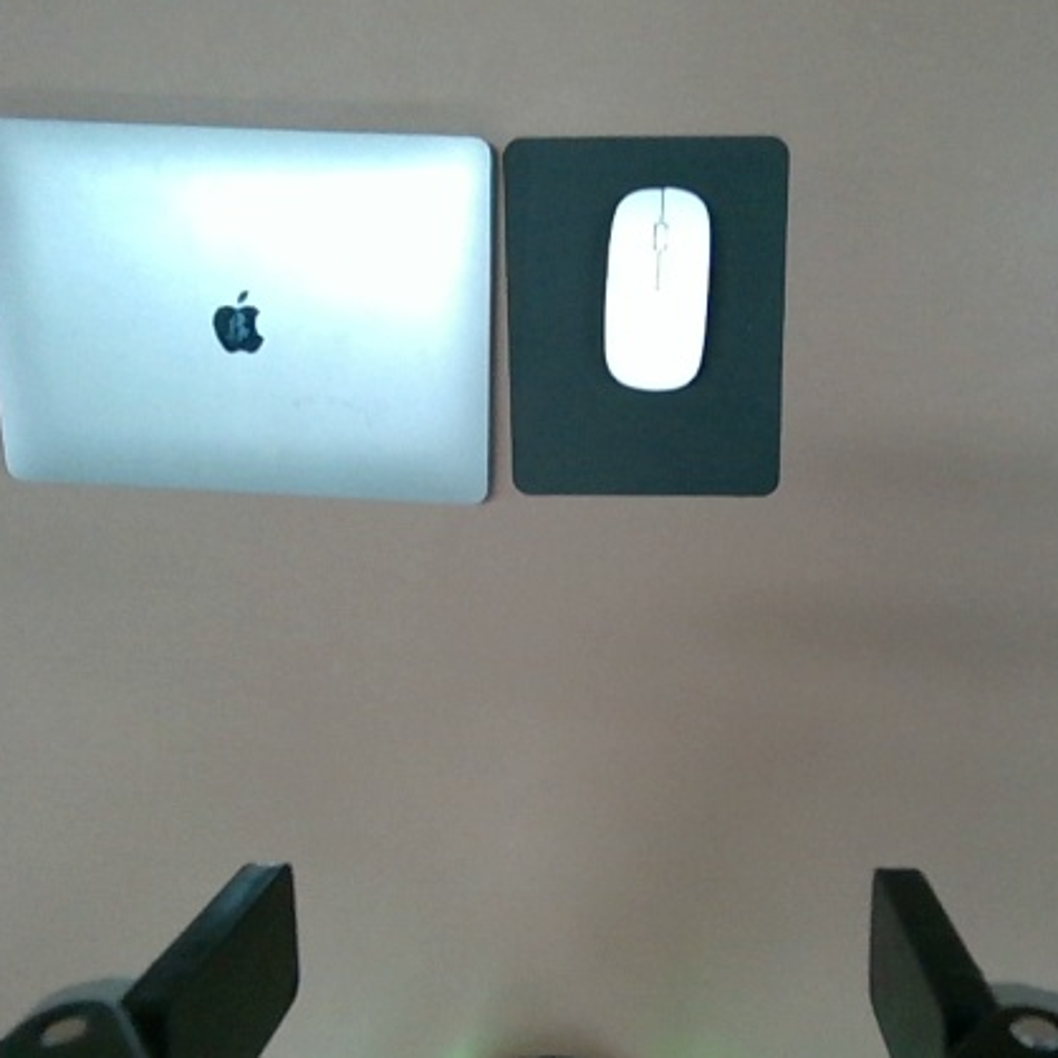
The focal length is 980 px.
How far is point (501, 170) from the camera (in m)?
0.562
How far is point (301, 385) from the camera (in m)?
0.588
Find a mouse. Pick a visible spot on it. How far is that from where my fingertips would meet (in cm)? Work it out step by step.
Where the fingertips would meet: at (583, 918), depth ≈ 16.4 cm
Mouse: at (655, 304), depth ≈ 57.3 cm
Forward = object depth - fingertip depth = 57.3 - 16.4 = 40.9 cm
Right of the fingertips ≈ 1.7 cm
Down from the fingertips ≈ -20.5 cm
Straight-line distance = sqrt(forward^2 + right^2 + down^2) = sqrt(40.9^2 + 1.7^2 + (-20.5)^2) = 45.8 cm
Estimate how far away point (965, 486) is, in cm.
60.0
